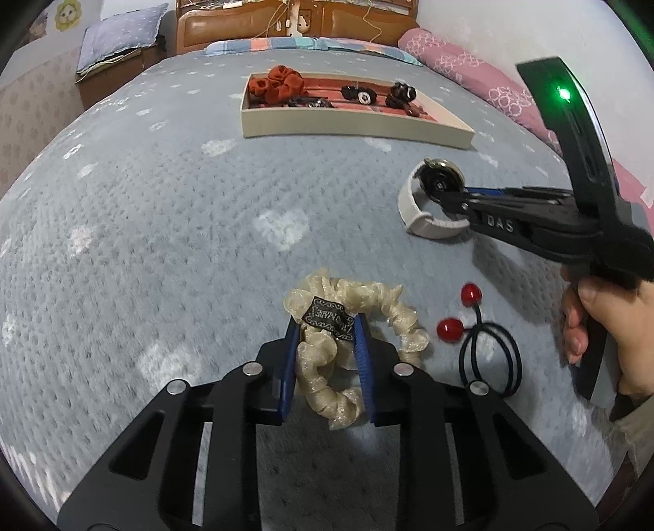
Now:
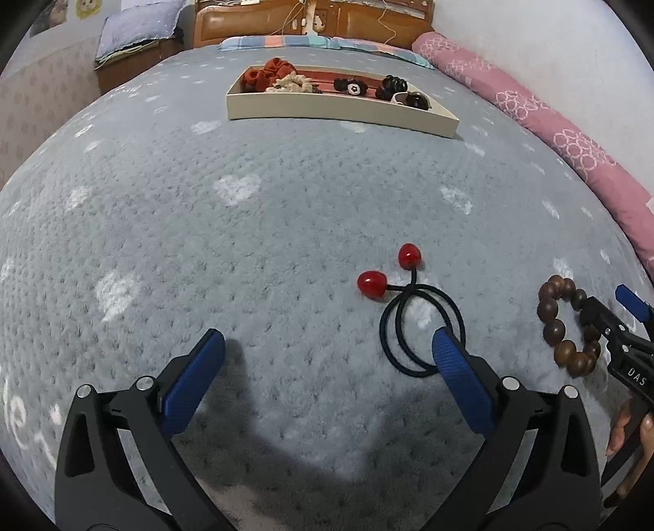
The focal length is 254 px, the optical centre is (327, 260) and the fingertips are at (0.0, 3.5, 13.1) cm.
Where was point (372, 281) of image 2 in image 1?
[450, 328]
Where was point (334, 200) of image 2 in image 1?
[389, 238]
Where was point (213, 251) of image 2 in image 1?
[281, 311]
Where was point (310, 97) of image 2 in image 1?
[331, 113]
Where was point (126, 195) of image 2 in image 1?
[143, 238]
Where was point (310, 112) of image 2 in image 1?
[332, 128]
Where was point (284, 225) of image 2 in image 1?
[350, 272]
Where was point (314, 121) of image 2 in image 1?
[338, 139]
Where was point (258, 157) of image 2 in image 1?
[294, 187]
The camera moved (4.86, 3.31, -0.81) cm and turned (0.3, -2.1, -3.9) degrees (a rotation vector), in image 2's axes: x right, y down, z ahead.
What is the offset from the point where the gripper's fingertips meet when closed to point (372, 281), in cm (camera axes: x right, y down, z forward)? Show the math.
In image 1: (450, 328)
Lens distortion: too large to triangulate
Depth ≈ 13.3 cm
Right of the camera = (x - centre x) * depth / focal length = (372 - 327) * 13.3 / 254 = 2.4 cm
Down from the camera = (y - centre y) * depth / focal length = (281 - 260) * 13.3 / 254 = 1.1 cm
Offset = (right, down, depth) - fingertips = (2.4, 1.1, 13.3) - (0.0, 3.5, 13.1) = (2.4, -2.4, 0.2) cm
If I closed now, would that point be between the fingertips? no
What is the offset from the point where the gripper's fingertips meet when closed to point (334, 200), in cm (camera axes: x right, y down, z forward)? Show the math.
In image 1: (389, 238)
Lens distortion: small
With the camera's turn undone = (389, 238) rotated by (-0.3, 2.1, 3.9) degrees = (400, 244)
Parallax in x = 400 - 334 = 66 px
Pixels from centre = 400 - 327 = 73 px
Depth = (focal length * move right - pixels from centre * move ahead) / parallax = (254 * 4.86 - 73 * (-0.81)) / 66 = (1234.44 - (-59.13)) / 66 = 1293.57 / 66 = 19.6 cm
Right of the camera = (x - centre x) * depth / focal length = (334 - 327) * 19.6 / 254 = 0.5 cm
Down from the camera = (y - centre y) * depth / focal length = (200 - 260) * 19.6 / 254 = -4.6 cm
Offset = (right, down, depth) - fingertips = (0.5, -4.6, 19.6) - (0.0, 3.5, 13.1) = (0.5, -8.1, 6.5) cm
If I closed now, would that point be between the fingertips? no
